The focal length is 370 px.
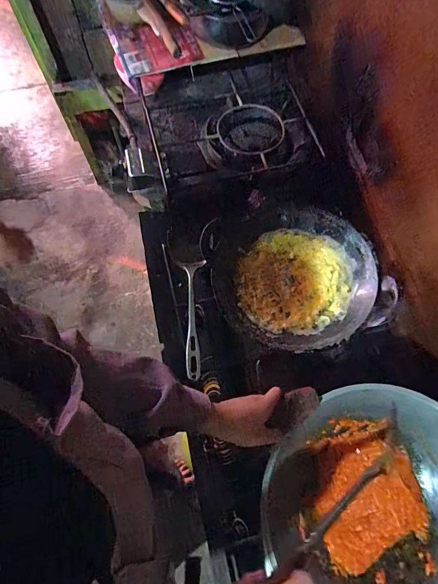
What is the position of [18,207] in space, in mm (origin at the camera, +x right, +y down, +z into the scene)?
(-929, -391, 1715)

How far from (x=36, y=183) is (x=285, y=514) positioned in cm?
196.5

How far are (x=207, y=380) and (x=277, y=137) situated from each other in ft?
2.120

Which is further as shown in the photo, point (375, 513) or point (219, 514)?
point (219, 514)

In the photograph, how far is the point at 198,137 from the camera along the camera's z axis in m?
0.921

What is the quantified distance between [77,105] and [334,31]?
2.881 ft

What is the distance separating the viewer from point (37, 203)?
1.728 m

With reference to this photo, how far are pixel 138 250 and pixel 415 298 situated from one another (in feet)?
3.771

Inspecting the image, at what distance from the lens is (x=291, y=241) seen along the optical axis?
30.22 inches

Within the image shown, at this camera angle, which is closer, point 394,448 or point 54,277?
point 394,448

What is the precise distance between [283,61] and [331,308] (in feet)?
2.794

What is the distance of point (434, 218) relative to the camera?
692 millimetres

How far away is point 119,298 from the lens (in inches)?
61.80

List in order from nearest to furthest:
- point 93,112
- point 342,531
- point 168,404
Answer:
1. point 168,404
2. point 342,531
3. point 93,112

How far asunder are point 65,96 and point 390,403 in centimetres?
136.2

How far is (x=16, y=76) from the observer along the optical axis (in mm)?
2293

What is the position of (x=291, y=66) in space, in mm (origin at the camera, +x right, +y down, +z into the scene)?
(227, -703, 1160)

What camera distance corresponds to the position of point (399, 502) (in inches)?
23.24

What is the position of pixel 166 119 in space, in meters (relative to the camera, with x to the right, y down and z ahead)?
(-0.160, -0.520, 1.123)

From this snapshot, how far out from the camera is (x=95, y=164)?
1.614m

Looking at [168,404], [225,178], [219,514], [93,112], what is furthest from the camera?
[93,112]

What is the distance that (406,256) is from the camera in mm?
760

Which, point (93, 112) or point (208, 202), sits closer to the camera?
point (208, 202)
